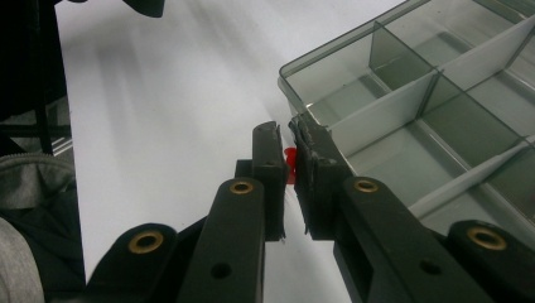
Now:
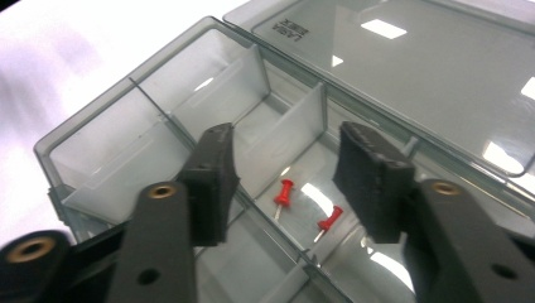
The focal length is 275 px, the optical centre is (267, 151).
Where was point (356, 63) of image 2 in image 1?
out of view
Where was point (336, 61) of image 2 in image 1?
out of view
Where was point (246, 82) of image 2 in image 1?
[504, 52]
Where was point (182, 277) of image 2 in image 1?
on the gripper
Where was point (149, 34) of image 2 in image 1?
out of view
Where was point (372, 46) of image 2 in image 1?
out of view
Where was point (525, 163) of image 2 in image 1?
out of view
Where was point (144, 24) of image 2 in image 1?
out of view
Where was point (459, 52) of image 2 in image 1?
out of view
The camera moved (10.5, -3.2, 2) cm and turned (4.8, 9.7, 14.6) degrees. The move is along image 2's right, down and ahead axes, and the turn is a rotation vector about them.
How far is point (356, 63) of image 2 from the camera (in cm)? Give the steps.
Match in image 1: out of view, so can't triangulate
Estimated depth ≈ 18.5 cm
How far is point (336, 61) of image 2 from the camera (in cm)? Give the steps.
Match in image 1: out of view, so can't triangulate
Estimated depth ≈ 18.9 cm
